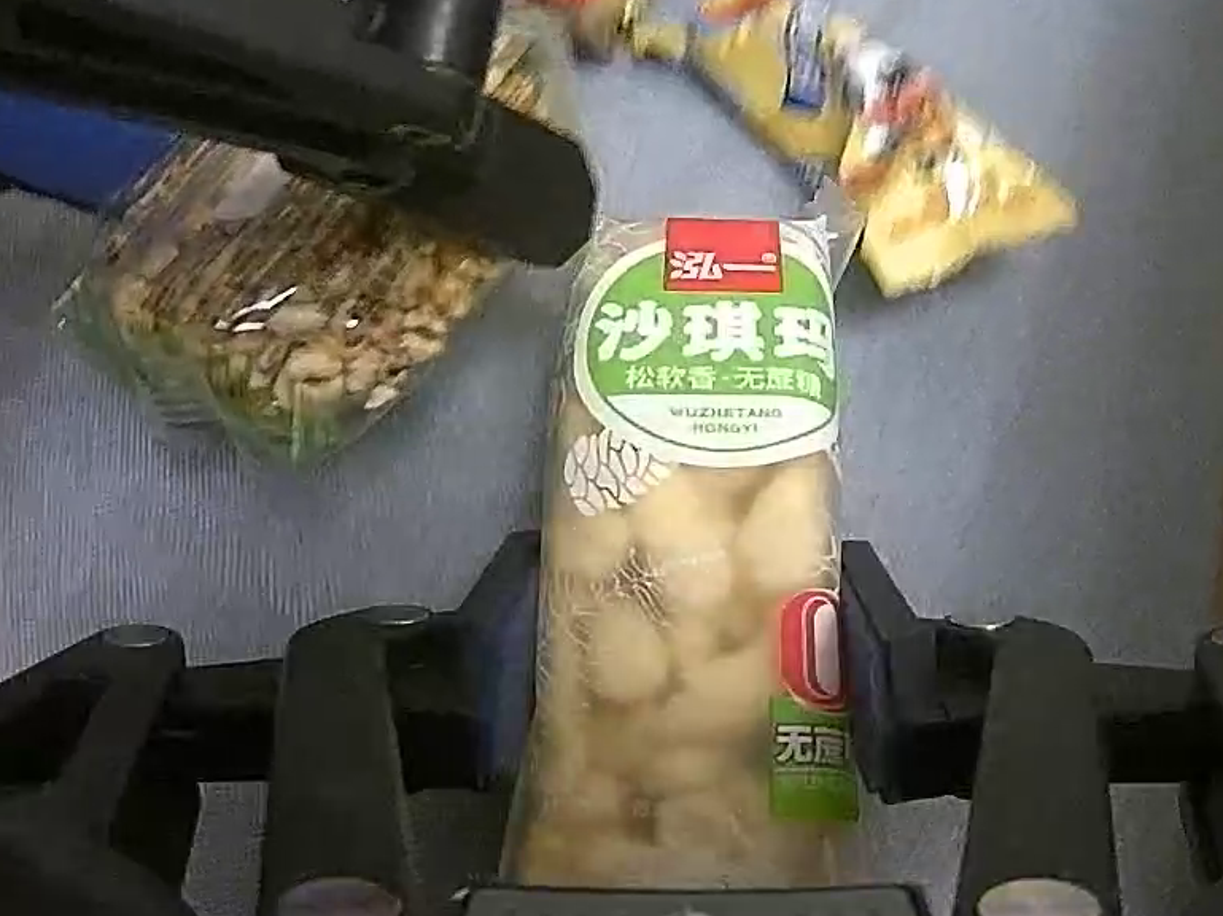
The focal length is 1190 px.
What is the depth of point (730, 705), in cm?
11.6
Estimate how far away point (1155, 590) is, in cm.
18.9
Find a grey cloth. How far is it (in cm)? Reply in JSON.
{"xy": [1102, 207], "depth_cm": 25.5}
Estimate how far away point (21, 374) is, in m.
0.204
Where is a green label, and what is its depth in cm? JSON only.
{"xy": [714, 380], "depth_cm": 14.1}
